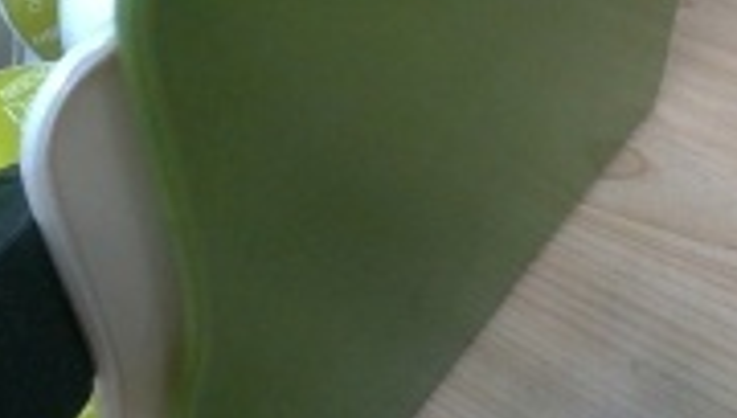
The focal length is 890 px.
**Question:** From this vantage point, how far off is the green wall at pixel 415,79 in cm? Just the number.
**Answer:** 11.3

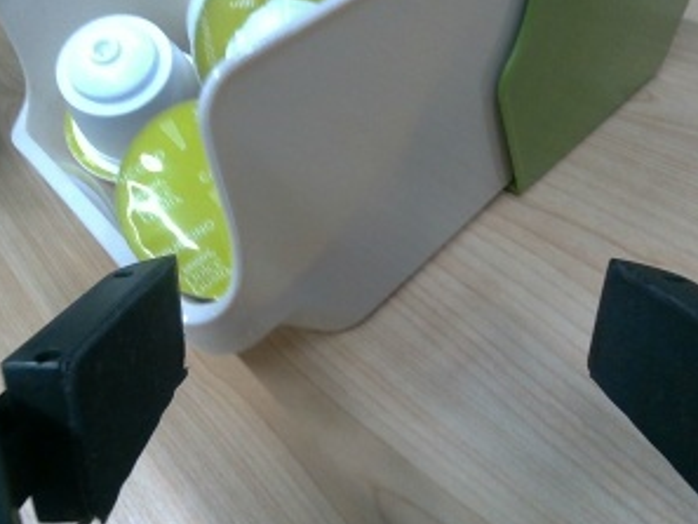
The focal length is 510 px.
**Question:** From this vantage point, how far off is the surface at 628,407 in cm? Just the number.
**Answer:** 8.7

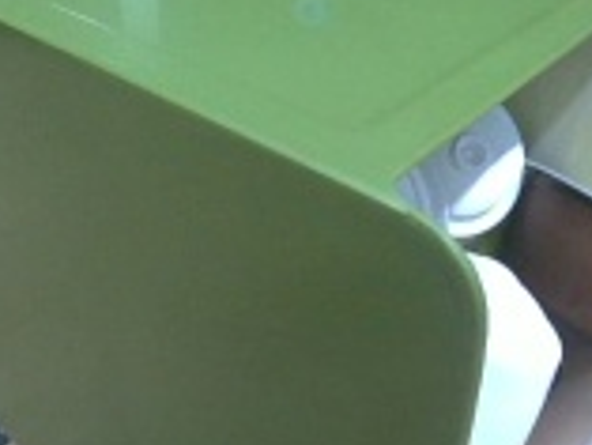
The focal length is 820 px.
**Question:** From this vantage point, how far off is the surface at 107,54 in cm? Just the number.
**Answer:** 12.5

